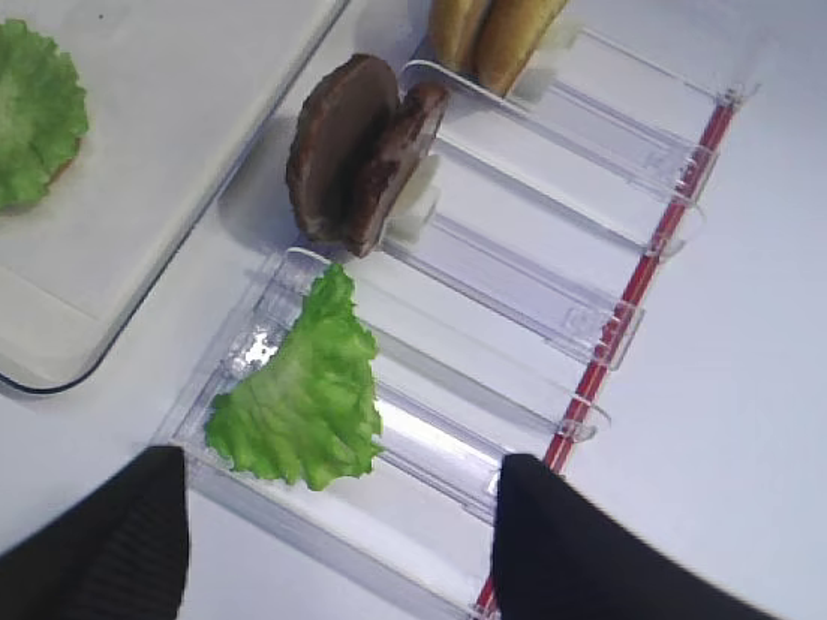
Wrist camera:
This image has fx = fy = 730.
Q1. how far left right up down to get on the bun at (516, 26)
Measure in mm. Answer in a sentence.
A1. The alignment correction needed for the bun at (516, 26) in the gripper frame is 81mm right and 77mm up.

Q2. how far do the fingers have to go forward to get to the bun at (516, 26)
Measure in mm. Answer in a sentence.
A2. The approach-axis offset between the TCP and the bun at (516, 26) is 277mm.

